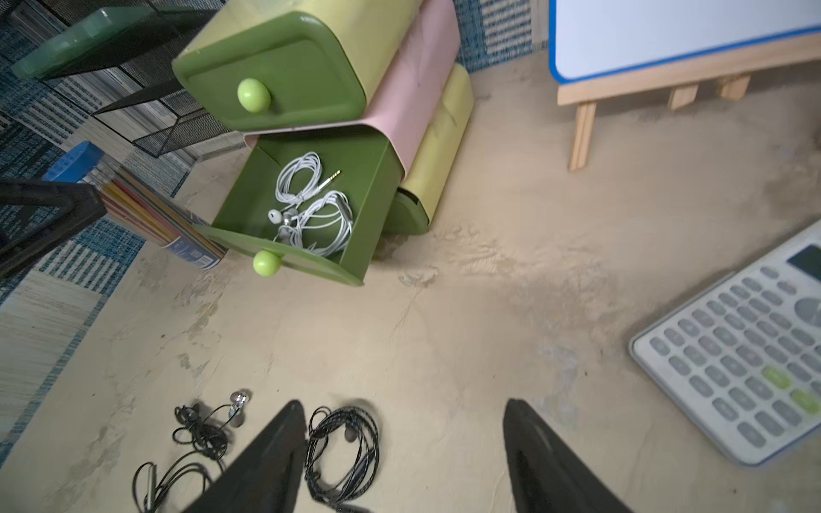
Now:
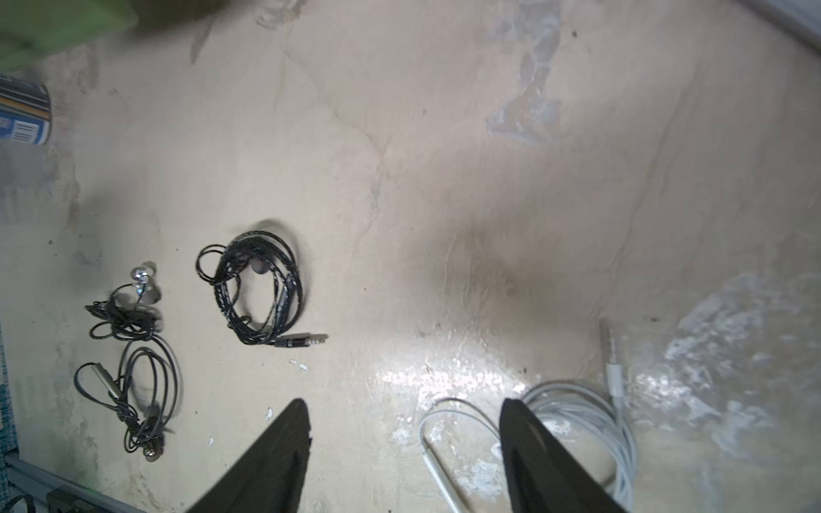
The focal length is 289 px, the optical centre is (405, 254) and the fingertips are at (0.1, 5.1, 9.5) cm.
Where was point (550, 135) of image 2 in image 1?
[571, 426]
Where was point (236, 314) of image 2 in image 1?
[312, 468]
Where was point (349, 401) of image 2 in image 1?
out of view
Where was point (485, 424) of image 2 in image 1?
out of view
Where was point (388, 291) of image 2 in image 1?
[445, 497]
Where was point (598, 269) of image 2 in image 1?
out of view
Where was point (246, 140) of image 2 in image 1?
[366, 339]
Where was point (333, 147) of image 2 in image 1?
[428, 371]
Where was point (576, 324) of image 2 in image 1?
out of view
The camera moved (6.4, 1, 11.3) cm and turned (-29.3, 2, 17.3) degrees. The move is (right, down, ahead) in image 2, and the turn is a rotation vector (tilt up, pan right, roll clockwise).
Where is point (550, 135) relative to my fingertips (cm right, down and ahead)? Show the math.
Same point in image 1: (571, 426)
Lens distortion: small, but non-square pixels can throw off triangulation
Estimated depth ≈ 12.8 cm
Right of the camera ≈ 6.4 cm
Down from the camera ≈ -4.9 cm
Offset = (right, down, depth) − fingertips = (6.4, -4.9, 12.8) − (0.1, 5.1, 9.5) = (6.3, -10.0, 3.3) cm
Would closing now pinch that exact spot? no
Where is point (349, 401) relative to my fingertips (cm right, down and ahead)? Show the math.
Same point in image 1: out of view, so can't triangulate
Estimated depth ≈ 18.3 cm
Right of the camera ≈ -3.6 cm
Down from the camera ≈ 8.7 cm
Offset = (right, down, depth) − fingertips = (-3.6, 8.7, 18.3) − (0.1, 5.1, 9.5) = (-3.7, 3.6, 8.8) cm
Would closing now pinch that exact spot? no
